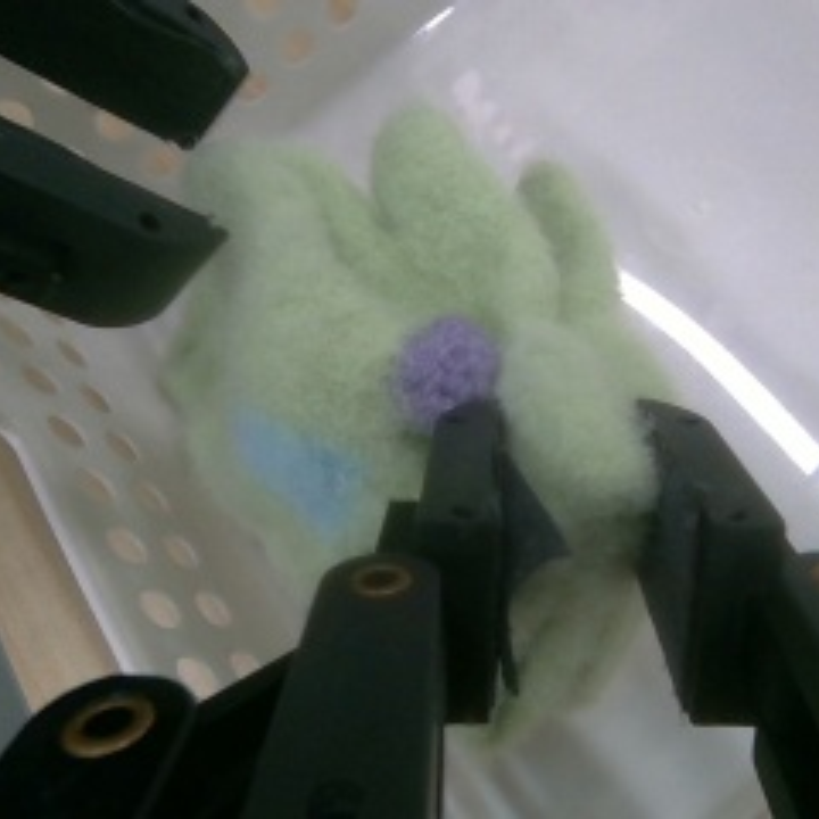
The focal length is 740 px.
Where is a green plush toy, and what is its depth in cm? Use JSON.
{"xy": [339, 322], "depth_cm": 9.6}
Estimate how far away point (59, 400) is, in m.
0.164
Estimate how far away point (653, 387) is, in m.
0.111
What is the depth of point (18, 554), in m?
0.193
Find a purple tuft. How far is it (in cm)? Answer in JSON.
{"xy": [448, 363], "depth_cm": 9.4}
